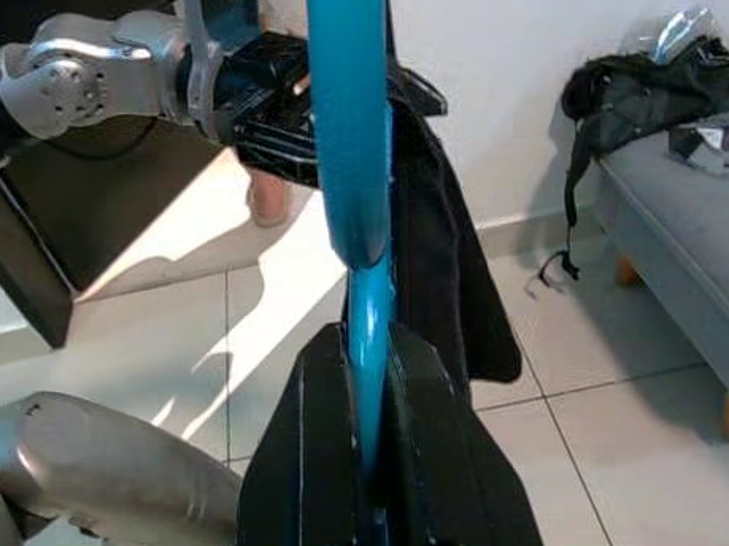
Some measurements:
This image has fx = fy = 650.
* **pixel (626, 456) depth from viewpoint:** 105.3 centimeters
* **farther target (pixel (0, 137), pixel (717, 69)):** Pixel (717, 69)
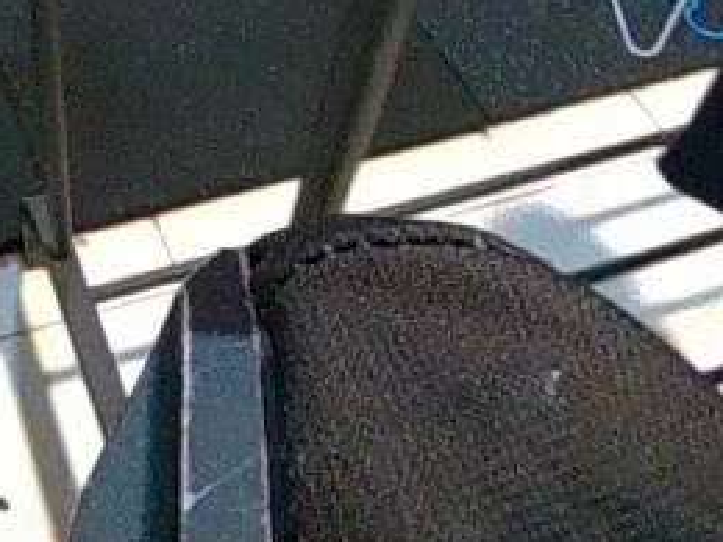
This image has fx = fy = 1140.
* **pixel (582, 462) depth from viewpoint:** 9.4 centimeters
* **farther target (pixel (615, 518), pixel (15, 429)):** Pixel (15, 429)
